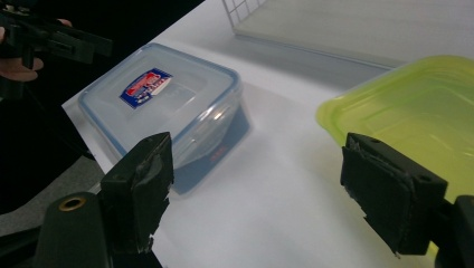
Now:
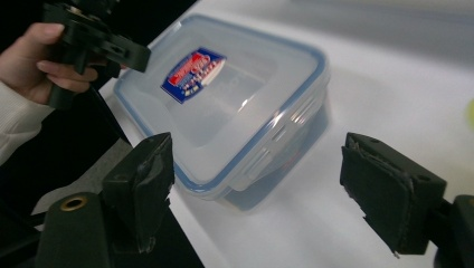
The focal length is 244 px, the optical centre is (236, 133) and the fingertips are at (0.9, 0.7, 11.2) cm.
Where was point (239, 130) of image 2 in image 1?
[176, 127]
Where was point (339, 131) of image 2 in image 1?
[259, 134]
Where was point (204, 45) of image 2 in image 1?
[157, 66]
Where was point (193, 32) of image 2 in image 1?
[150, 57]
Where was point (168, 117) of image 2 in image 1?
[123, 120]
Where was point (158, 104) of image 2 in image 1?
[115, 110]
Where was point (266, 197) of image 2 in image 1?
[199, 183]
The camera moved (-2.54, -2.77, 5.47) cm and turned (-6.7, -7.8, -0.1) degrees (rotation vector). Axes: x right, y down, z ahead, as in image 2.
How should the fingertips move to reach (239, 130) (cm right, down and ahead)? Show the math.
Match in image 1: (176, 127)
Lens distortion: small
Corrected for the turn = (176, 127) rotated by (6.7, 7.8, 0.1) degrees = (210, 99)
Disparity in y = 99 - 130 = -31 px
Pixels from centre = 99 - 133 = -34 px
Depth = (focal length * move down - pixels from centre * move ahead) / disparity = (244 * (-2.77) - (-34) * 5.47) / (-31) = (-675.88 - (-185.98)) / (-31) = -489.9 / (-31) = 15.8 cm
Right of the camera = (x - centre x) * depth / focal length = (239 - 236) * 15.8 / 244 = 0.2 cm
Down from the camera = (y - centre y) * depth / focal length = (130 - 133) * 15.8 / 244 = -0.2 cm
Offset = (right, down, depth) - fingertips = (0.2, -0.2, 15.8) - (0.9, 0.7, 11.2) = (-0.7, -0.9, 4.6) cm
Between the fingers? no
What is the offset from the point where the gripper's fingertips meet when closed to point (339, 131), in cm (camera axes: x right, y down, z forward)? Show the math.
Match in image 1: (259, 134)
Lens distortion: small
Corrected for the turn = (259, 134) rotated by (6.7, 7.8, 0.1) degrees = (293, 105)
Disparity in x = 293 - 339 = -46 px
Pixels from centre = 293 - 236 = 57 px
Depth = (focal length * move right - pixels from centre * move ahead) / disparity = (244 * (-2.54) - 57 * 5.47) / (-46) = (-619.76 - 311.79) / (-46) = -931.55 / (-46) = 20.3 cm
Right of the camera = (x - centre x) * depth / focal length = (339 - 236) * 20.3 / 244 = 8.6 cm
Down from the camera = (y - centre y) * depth / focal length = (131 - 133) * 20.3 / 244 = -0.2 cm
Offset = (right, down, depth) - fingertips = (8.6, -0.2, 20.3) - (0.9, 0.7, 11.2) = (7.7, -0.9, 9.1) cm
Between the fingers? no
